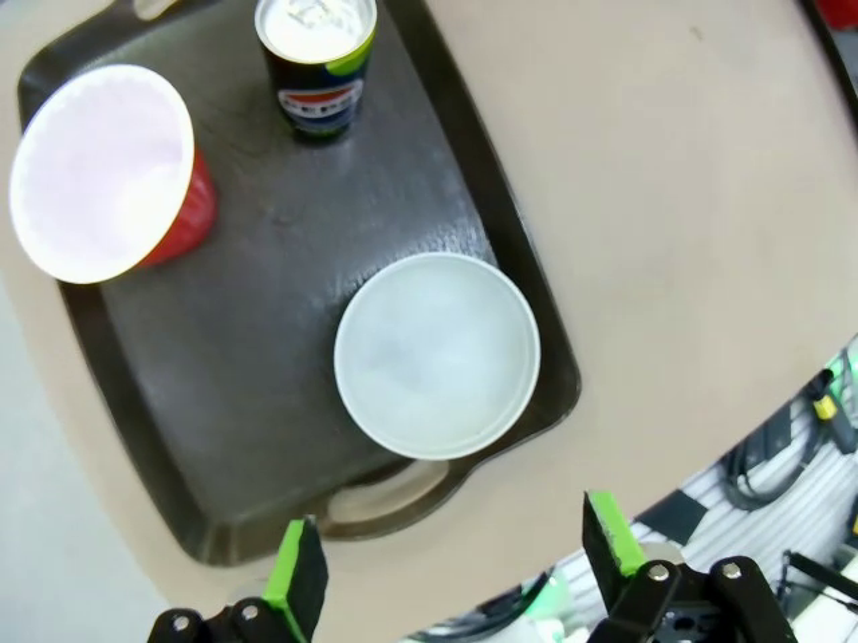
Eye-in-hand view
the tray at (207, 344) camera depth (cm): 29.3
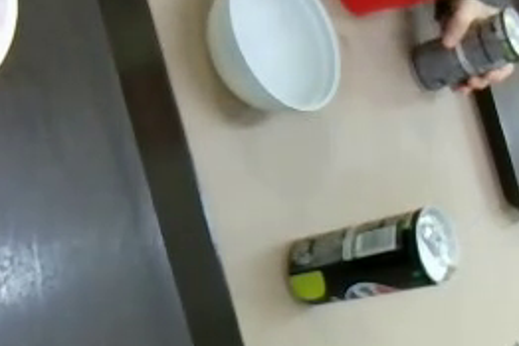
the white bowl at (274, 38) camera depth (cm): 56.0
